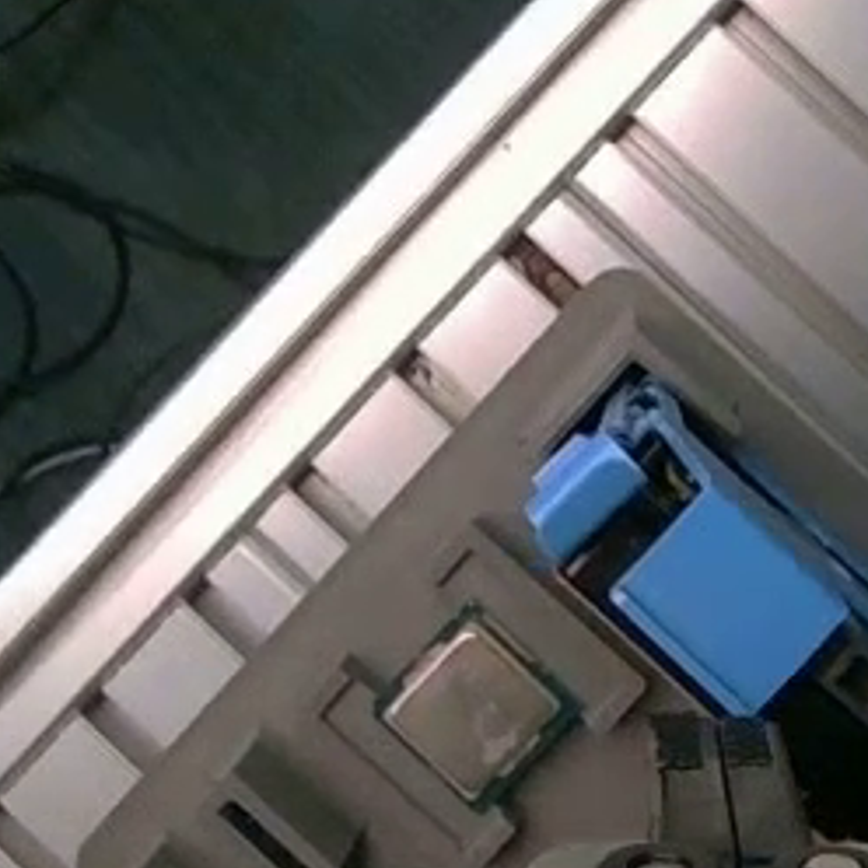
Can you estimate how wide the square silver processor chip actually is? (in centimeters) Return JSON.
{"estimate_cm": 3.4}
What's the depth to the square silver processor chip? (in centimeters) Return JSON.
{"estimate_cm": 32.8}
